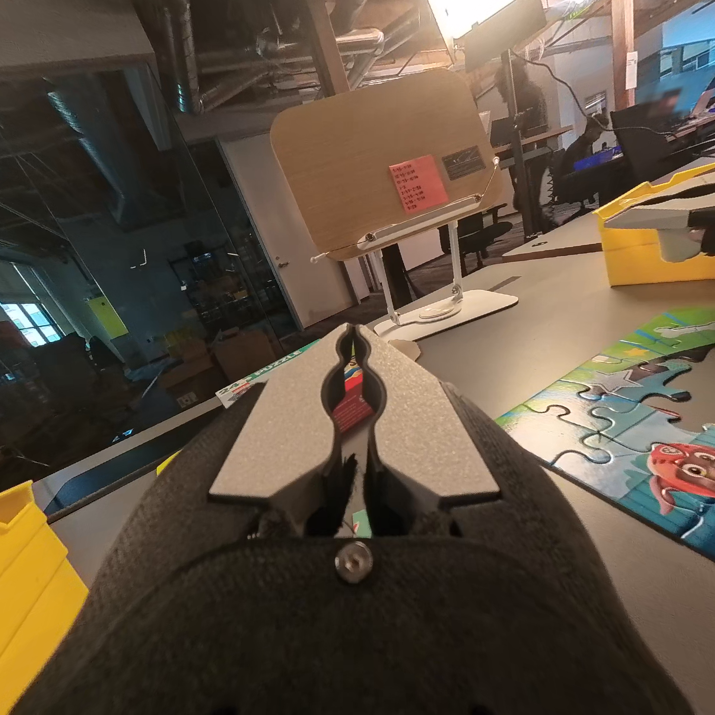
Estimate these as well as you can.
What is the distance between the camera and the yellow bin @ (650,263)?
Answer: Roughly 14.5 inches from the viewpoint.
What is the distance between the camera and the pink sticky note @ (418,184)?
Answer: Roughly 18.8 inches from the viewpoint.
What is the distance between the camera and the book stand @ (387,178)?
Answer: Roughly 18.5 inches from the viewpoint.
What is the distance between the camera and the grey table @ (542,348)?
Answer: Roughly 12.8 inches from the viewpoint.
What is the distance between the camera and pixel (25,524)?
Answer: Roughly 6.6 inches from the viewpoint.
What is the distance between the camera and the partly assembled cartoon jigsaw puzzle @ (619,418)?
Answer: Roughly 8.2 inches from the viewpoint.
